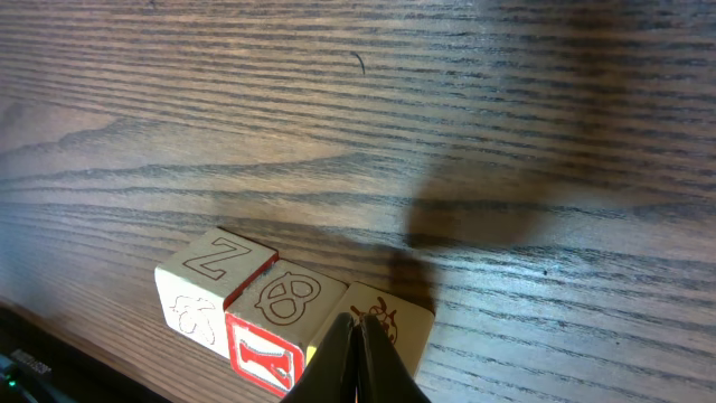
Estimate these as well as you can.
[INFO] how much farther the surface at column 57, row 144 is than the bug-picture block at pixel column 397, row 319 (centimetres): 5.9
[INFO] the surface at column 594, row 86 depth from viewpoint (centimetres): 7.3
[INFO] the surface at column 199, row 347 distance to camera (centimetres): 19.7
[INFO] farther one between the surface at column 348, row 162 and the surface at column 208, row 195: surface at column 208, row 195
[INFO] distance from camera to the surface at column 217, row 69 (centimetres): 11.2
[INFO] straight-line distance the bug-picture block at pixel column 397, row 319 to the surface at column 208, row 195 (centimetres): 8.4
